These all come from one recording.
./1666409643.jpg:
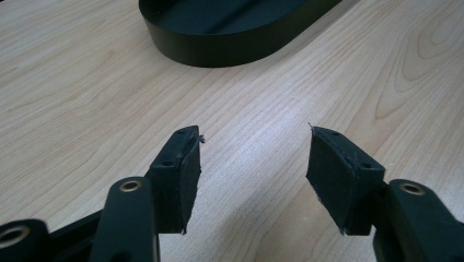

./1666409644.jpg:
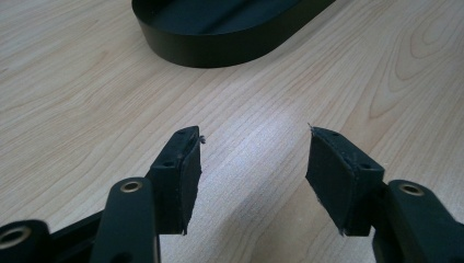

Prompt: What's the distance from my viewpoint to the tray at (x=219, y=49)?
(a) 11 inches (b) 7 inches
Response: b

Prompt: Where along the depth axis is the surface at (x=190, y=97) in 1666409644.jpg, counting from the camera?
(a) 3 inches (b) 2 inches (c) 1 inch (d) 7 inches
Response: d

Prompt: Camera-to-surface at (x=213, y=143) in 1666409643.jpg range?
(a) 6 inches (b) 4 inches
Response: a

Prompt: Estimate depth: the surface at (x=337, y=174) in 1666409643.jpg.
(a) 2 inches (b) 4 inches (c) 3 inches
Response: c

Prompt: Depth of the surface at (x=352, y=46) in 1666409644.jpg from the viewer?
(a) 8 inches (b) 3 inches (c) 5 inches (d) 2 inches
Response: a

